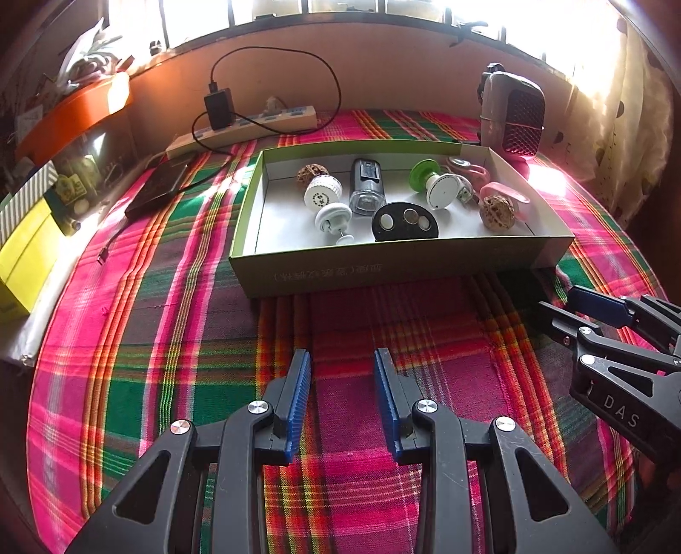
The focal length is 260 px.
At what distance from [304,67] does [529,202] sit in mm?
446

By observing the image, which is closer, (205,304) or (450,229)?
(205,304)

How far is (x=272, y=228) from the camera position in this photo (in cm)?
19.3

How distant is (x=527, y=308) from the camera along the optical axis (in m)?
0.143

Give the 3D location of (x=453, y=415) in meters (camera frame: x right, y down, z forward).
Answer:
(0.036, 0.040, 0.072)

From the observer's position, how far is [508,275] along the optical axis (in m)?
0.161

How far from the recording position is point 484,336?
13.4 centimetres

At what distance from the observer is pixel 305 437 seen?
4.22 inches

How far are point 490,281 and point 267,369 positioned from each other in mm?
150

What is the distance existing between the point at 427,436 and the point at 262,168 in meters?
0.231

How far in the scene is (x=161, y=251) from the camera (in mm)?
191

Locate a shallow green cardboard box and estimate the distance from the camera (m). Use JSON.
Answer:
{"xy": [383, 266], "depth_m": 0.143}

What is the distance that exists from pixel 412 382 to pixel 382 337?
4.7 cm

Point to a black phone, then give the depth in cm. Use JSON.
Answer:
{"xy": [159, 187], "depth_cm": 24.6}

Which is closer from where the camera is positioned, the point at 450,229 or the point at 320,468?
the point at 320,468

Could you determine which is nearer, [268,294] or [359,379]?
[359,379]

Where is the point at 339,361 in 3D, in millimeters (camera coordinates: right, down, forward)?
(0, 37, 130)

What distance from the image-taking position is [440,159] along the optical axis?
0.776ft

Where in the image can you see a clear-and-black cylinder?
(367,187)

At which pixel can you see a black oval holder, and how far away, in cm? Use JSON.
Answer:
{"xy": [404, 222], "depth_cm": 16.3}

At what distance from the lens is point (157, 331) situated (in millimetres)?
142
